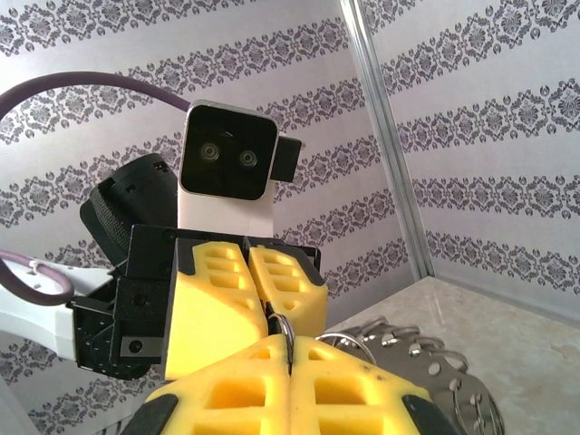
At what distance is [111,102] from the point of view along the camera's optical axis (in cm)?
66.0

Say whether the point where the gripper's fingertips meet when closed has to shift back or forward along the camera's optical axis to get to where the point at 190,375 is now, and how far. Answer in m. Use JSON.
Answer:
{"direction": "back", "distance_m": 0.022}

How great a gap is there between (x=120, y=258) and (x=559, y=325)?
656 millimetres

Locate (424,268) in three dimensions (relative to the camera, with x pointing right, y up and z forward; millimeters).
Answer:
(343, -121, 908)

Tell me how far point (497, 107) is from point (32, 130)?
0.799 m

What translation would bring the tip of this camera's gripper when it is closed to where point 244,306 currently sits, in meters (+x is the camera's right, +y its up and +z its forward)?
(-0.015, 0.009, 0.016)

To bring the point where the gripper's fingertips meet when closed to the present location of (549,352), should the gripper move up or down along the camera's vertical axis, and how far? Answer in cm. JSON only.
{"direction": "down", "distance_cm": 16.1}

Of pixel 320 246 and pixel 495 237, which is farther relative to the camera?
pixel 320 246

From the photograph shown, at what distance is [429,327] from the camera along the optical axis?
0.680m

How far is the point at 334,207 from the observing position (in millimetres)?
835

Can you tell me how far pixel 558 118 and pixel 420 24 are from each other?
0.301 m

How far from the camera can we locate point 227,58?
72.0 centimetres

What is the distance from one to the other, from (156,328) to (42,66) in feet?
2.186

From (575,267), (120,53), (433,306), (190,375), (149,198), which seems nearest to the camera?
(190,375)

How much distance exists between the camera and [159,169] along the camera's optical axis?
9.51 inches

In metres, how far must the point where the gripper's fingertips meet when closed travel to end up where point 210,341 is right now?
0.027

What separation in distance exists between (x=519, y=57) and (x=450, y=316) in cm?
46.1

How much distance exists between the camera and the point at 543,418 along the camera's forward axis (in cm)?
43.5

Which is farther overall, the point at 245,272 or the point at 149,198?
the point at 149,198

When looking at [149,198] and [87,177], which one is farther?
[87,177]

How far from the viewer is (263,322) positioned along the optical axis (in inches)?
4.02

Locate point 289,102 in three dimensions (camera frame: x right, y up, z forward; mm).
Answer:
(-2, 257, 773)

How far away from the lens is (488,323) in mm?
634

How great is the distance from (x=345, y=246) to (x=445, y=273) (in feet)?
0.835

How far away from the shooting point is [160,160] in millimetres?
248

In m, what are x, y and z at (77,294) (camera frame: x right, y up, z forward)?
(-0.166, -0.058, 0.276)

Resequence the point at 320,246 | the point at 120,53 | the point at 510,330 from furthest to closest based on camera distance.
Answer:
the point at 320,246 > the point at 120,53 > the point at 510,330
